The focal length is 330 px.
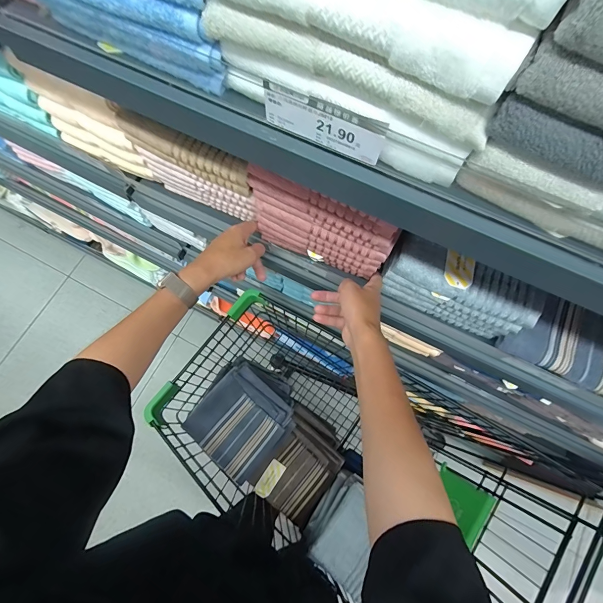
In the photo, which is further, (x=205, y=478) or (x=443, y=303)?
(x=205, y=478)

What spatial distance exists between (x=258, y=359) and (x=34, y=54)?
818 mm

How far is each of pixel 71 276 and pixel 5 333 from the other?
1.333 ft

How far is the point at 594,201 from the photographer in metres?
0.210

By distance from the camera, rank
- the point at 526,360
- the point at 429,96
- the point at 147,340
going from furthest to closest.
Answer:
the point at 526,360 → the point at 147,340 → the point at 429,96

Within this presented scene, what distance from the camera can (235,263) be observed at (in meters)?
0.448

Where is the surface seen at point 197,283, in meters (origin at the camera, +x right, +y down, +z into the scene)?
(-0.135, -0.024, 0.429)

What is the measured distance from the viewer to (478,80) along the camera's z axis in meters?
0.179

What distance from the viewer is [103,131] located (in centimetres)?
49.0

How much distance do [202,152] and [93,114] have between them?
19.1cm

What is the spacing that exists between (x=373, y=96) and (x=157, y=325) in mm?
340

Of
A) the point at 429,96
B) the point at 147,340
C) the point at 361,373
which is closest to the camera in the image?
the point at 429,96

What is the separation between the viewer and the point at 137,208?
80.5cm

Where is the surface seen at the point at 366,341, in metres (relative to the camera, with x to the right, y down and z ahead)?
(0.074, 0.046, 0.379)

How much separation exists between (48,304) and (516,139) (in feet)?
6.577

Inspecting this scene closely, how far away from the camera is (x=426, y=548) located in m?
0.233

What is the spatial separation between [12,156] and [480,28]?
1.206 meters

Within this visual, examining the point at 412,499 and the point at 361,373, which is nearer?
the point at 412,499

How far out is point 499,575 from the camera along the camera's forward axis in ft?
1.943

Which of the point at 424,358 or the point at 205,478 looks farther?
the point at 424,358

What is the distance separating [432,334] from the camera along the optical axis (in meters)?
0.553

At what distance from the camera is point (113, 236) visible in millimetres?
1242

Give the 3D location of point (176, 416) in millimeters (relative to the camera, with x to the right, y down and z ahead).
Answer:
(-301, 276, 792)
